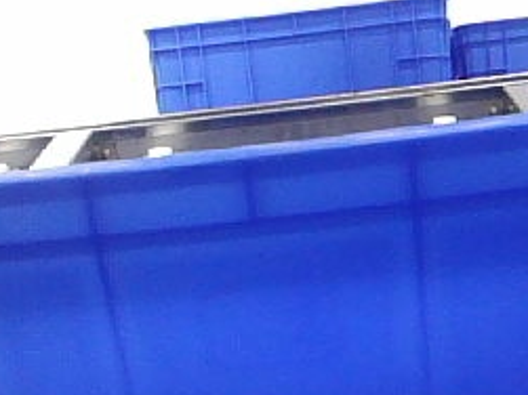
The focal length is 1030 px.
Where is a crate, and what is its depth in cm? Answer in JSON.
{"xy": [373, 45], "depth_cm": 130.6}
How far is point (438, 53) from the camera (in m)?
1.307
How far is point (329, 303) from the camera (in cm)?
44.6
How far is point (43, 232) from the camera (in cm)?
43.5
